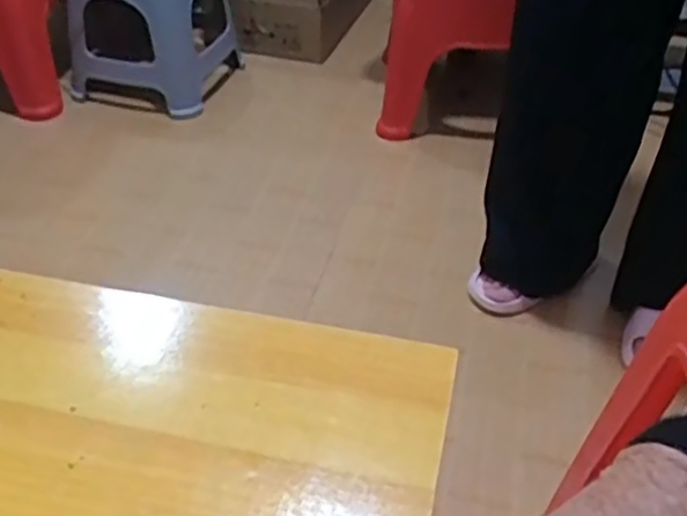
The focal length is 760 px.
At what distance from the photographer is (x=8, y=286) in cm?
46.6

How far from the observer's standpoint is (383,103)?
1.628 meters

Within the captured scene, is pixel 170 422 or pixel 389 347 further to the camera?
pixel 389 347

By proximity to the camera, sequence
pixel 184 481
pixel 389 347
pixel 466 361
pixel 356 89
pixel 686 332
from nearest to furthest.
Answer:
pixel 184 481
pixel 389 347
pixel 686 332
pixel 466 361
pixel 356 89

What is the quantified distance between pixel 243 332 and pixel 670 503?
0.248 metres

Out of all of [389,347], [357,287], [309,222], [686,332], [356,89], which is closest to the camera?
[389,347]

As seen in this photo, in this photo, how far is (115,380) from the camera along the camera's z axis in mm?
410

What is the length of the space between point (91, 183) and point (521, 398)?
0.865 m

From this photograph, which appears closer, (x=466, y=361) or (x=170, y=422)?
(x=170, y=422)

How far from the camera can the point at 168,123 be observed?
157.5 cm

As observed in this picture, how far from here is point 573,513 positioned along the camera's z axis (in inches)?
11.00

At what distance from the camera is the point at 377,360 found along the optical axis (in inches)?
16.74

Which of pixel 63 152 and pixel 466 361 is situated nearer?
pixel 466 361

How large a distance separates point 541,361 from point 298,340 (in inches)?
29.77

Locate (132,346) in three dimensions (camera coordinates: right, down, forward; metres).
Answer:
(-0.119, 0.050, 0.429)

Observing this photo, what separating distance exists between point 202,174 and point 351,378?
1120mm

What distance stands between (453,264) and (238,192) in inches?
17.14

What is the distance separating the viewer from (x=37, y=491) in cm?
36.0

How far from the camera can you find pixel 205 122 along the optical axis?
158.9 centimetres

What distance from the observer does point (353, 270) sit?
130.8cm

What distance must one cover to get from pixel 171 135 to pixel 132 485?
4.128 feet

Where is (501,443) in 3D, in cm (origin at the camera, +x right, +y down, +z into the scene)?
(20.9, 24.6, 100.6)

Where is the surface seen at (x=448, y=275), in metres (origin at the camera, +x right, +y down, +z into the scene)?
(0.176, 0.031, 1.289)
